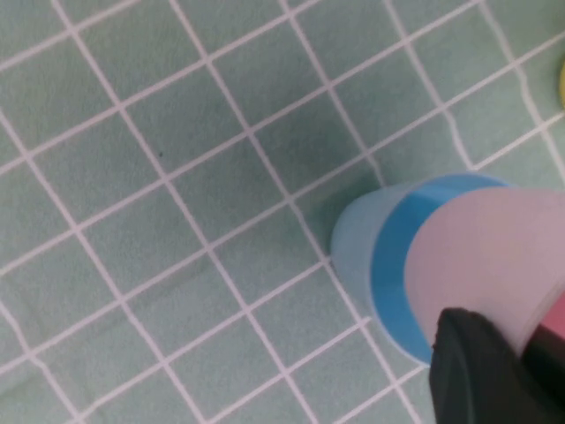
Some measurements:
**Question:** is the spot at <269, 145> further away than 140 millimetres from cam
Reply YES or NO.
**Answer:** YES

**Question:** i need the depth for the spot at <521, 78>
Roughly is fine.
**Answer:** The camera is 28 centimetres from the spot at <521, 78>.

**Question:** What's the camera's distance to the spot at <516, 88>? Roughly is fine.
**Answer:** Depth: 28 centimetres.

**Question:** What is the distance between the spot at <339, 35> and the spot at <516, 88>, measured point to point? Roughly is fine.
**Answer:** Around 10 centimetres, point to point.

